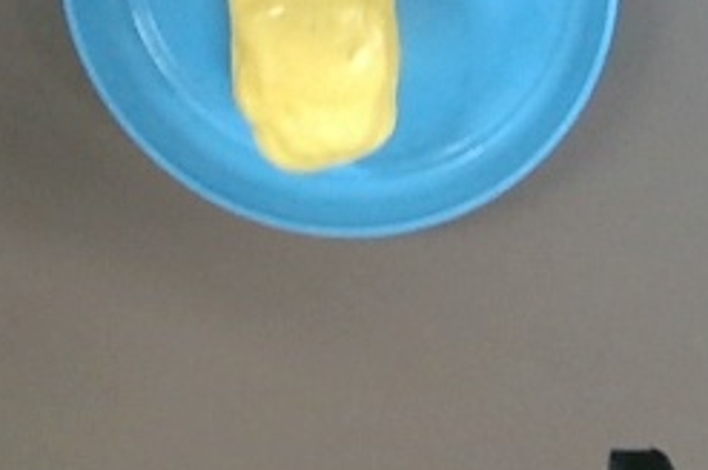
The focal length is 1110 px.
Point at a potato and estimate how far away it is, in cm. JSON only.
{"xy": [311, 35], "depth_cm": 36.8}
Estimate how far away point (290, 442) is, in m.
0.49
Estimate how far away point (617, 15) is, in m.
0.40
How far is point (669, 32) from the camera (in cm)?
39.9
